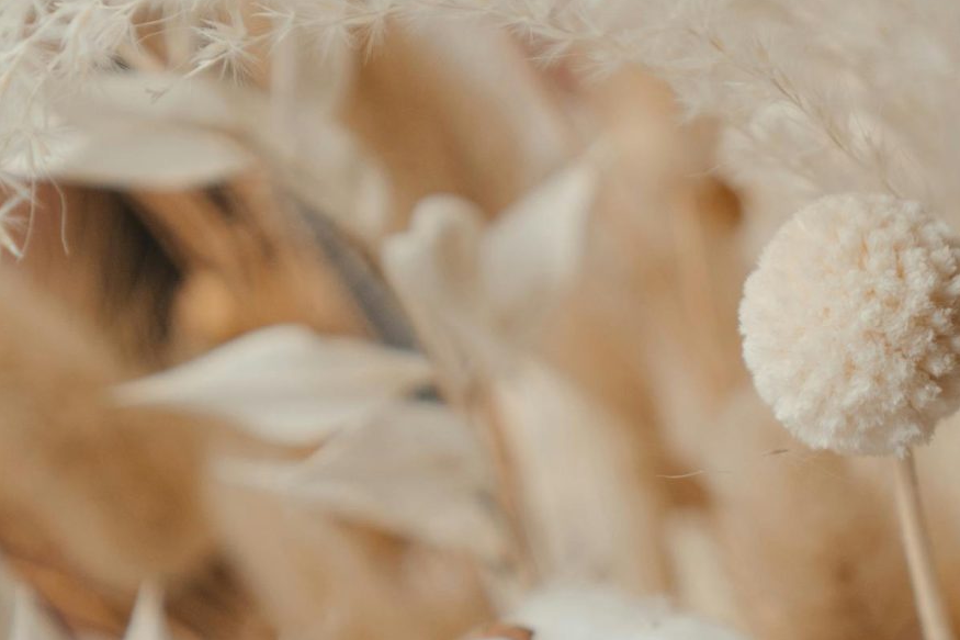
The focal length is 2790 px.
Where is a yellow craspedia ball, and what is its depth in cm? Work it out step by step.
Location: (864, 324)
Endpoints: (847, 450), (883, 198)
Apparent span = √((883 − 847)² + (450 − 198)²) = 255 px
Physical span ≈ 2.5 cm
Distance from the camera = focal length × physical span ÷ apparent span = 2790 × 2.5 ÷ 255 = 27.4 cm
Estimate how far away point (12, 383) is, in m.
0.375
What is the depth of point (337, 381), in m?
0.343
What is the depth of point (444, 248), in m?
0.338
